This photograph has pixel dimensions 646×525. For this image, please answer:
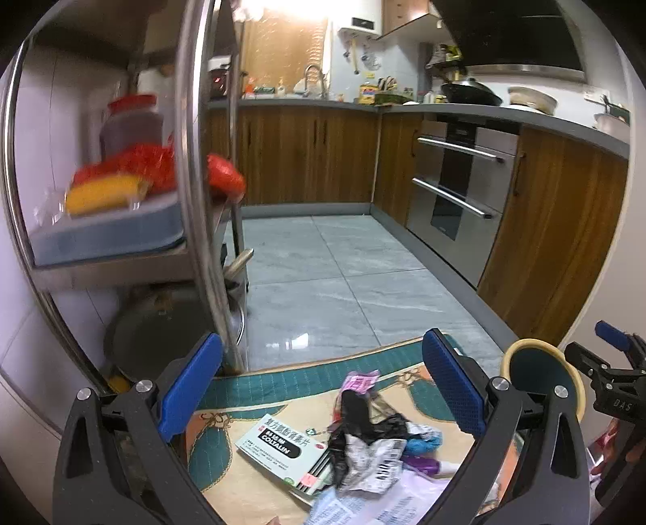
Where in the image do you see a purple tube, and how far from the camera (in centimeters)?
(422,465), 22.6 centimeters

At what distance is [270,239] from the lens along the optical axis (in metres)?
1.354

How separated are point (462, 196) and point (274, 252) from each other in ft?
2.996

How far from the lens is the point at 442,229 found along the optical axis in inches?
40.21

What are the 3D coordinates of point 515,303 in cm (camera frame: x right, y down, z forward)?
(65.6, 12.8, 63.7)

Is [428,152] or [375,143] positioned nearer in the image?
[428,152]

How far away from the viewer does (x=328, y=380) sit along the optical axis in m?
0.380

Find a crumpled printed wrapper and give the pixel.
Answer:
[374,460]

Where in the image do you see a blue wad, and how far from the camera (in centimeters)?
[422,440], 25.4 centimeters

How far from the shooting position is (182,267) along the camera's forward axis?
25.7 centimetres

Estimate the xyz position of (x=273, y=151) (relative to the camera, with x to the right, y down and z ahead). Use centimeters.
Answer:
(-28.7, -69.9, 140.0)

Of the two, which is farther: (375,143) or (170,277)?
(375,143)

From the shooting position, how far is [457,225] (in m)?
0.917

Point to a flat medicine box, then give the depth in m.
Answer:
(281, 444), 0.254 m

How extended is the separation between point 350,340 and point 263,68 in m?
2.041

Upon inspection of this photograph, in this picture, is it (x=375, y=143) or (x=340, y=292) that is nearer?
(x=340, y=292)

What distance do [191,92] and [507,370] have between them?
62.1cm

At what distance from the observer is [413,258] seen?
1263 mm

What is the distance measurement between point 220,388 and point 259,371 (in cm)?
7.3

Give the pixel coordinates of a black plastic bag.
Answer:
(355,412)

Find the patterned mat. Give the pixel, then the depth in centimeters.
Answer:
(283, 380), 37.1 centimeters

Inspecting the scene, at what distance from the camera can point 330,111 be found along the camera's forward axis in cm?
133.6

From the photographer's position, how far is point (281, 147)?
1.397m
